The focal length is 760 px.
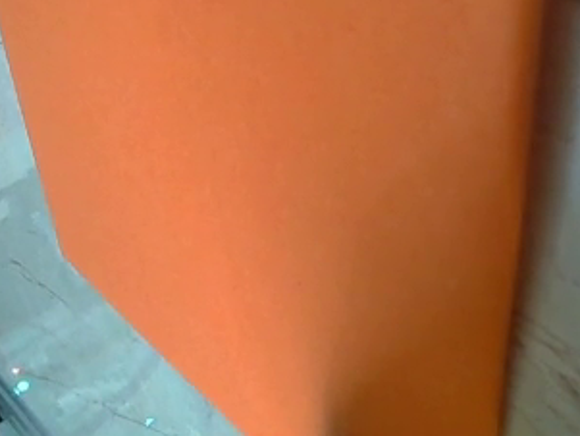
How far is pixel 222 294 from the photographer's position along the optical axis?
9.9 cm

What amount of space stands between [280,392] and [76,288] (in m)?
0.073

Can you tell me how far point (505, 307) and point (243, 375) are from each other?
5.4cm

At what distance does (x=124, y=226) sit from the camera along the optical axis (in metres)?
0.116

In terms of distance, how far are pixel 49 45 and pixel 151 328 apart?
49mm

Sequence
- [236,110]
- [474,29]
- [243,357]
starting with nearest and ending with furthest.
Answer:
[474,29], [236,110], [243,357]

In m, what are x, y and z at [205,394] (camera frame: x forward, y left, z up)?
(0.122, 0.013, -0.028)

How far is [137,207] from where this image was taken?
10.8cm

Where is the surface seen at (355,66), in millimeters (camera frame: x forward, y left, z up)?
(59, -5, 12)

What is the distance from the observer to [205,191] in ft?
0.293

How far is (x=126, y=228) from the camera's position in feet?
0.381

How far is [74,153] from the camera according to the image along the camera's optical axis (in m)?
0.120

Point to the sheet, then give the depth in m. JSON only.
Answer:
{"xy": [282, 85], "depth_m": 0.068}

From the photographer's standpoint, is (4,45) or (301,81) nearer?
(301,81)

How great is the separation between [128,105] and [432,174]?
0.051 meters

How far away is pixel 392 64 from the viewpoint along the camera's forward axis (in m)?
0.056

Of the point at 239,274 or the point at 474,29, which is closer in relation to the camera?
the point at 474,29

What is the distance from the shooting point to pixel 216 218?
90mm
